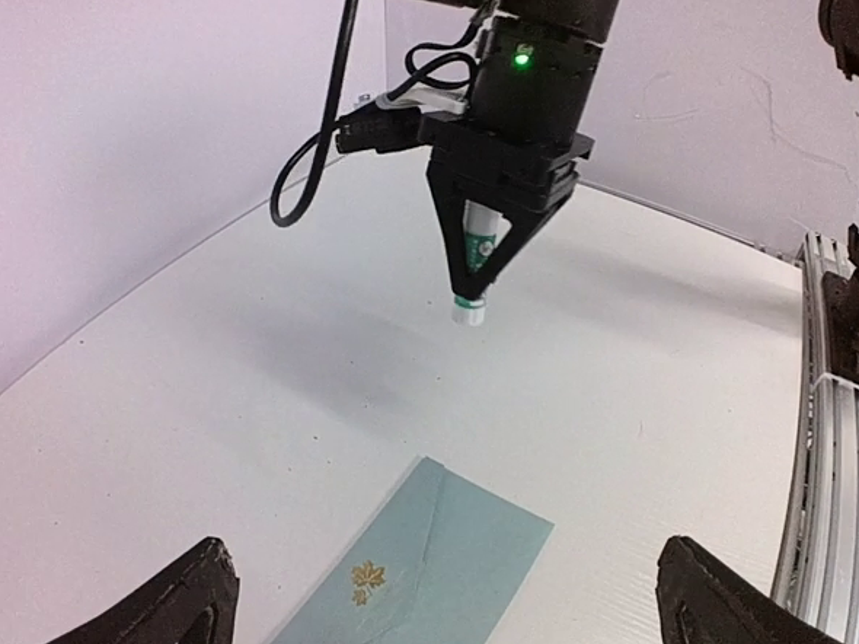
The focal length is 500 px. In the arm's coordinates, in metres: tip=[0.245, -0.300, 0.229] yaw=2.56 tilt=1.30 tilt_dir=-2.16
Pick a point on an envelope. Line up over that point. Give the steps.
Envelope: at (414, 599)
Spot straight below the gripper: below the picture
Gap right in the picture ≈ -0.018 m
Gap up in the picture ≈ 0.060 m
Picture right, in the arm's axes = (cos(yaw), sin(yaw)) = (cos(2.56), sin(2.56)) = (-0.836, 0.549)
Picture up, in the arm's axes = (-sin(yaw), cos(yaw)) = (-0.549, -0.836)
Move = gap right * picture right + gap up * picture up = -0.018 * (-0.836, 0.549) + 0.060 * (-0.549, -0.836) = (-0.018, -0.060) m
New position = tip + move = (0.245, -0.300) + (-0.018, -0.060) = (0.227, -0.360) m
Distance to move = sqrt((-0.018)^2 + (-0.060)^2) = 0.063 m
Already lined up (within 0.02 m)? 0.063 >= 0.02, so no
